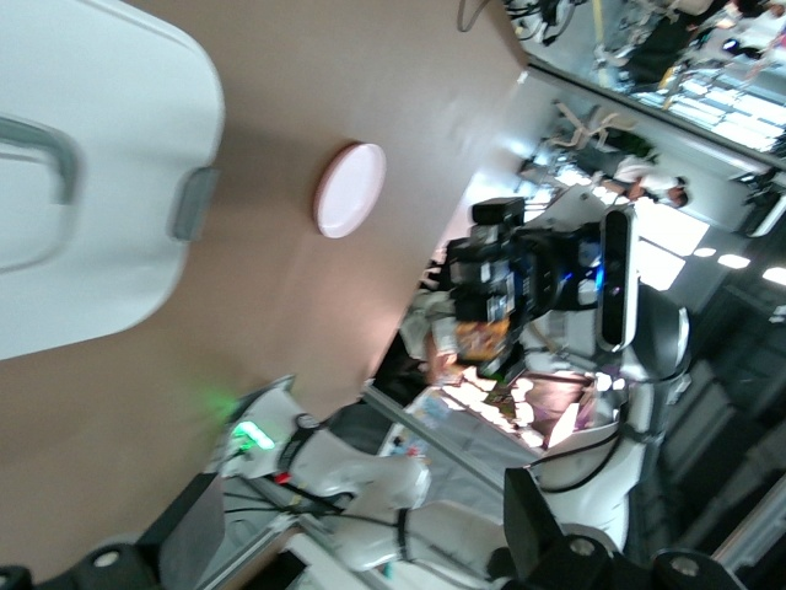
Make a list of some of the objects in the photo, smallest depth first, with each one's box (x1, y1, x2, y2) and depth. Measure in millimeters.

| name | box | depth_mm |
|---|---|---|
| white plastic container | [0, 0, 224, 359] | 296 |
| white round lid | [314, 144, 386, 238] | 878 |

